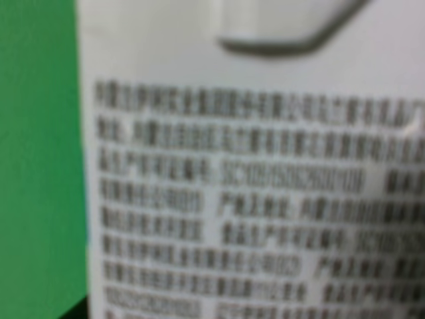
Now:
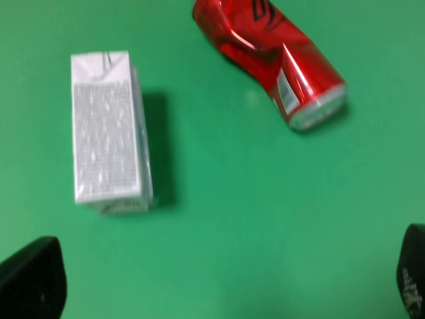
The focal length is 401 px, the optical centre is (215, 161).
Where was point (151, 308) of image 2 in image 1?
out of view
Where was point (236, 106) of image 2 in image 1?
out of view
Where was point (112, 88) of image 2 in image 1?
out of view
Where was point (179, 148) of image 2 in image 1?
out of view
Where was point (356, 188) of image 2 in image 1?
out of view
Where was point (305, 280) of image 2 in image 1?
out of view
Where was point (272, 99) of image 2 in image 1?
out of view
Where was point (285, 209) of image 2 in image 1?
out of view
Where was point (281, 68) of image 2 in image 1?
out of view
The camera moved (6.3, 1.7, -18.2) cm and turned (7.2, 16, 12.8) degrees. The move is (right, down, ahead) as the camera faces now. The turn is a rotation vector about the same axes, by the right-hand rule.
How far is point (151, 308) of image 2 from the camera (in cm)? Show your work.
In image 1: out of view, so can't triangulate
Estimated depth ≈ 29.8 cm
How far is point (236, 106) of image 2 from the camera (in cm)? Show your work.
In image 1: out of view, so can't triangulate
Estimated depth ≈ 35.1 cm
